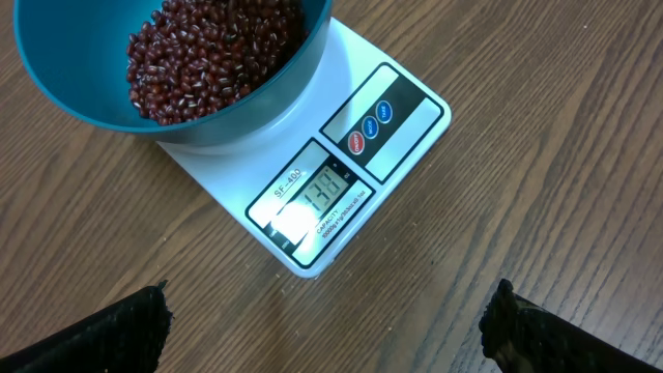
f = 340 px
the surface at (96, 211) z distance from camera (millimeters) ... 251
the surface at (201, 336) camera distance (millimeters) ... 222
measured depth of the surface at (339, 187) (millimeters) ... 220
depth of the surface at (304, 85) (millimeters) ... 185
the surface at (399, 317) vs the surface at (163, 179) farther ... surface at (163, 179)
depth reading for the surface at (293, 74) (millimeters) ... 159
Distance (the surface at (399, 317), the surface at (339, 187)) (millimeters) ... 92
